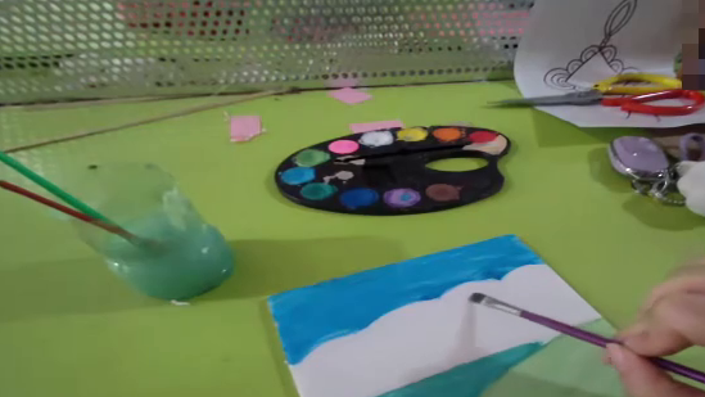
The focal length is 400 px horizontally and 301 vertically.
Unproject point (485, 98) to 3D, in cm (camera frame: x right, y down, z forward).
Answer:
(15.0, -14.2, 48.3)

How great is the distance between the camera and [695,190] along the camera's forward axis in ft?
0.920

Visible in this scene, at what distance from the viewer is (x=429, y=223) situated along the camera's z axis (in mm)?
300

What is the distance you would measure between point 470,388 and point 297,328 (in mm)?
106

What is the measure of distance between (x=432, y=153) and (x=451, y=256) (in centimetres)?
15.6

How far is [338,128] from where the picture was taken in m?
0.436

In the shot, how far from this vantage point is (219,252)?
0.868 ft

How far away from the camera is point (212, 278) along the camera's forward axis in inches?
10.24

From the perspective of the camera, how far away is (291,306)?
23.8 cm

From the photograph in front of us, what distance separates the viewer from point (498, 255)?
26.2 cm

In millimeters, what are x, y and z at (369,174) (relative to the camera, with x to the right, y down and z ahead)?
(15, -24, 358)

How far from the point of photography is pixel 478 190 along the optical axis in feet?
1.077

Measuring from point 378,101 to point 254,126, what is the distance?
0.139 metres

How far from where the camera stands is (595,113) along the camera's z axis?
0.434m

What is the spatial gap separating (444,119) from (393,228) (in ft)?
0.686

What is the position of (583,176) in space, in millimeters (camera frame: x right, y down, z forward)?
(201, -25, 344)

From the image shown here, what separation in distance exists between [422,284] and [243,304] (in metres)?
0.114
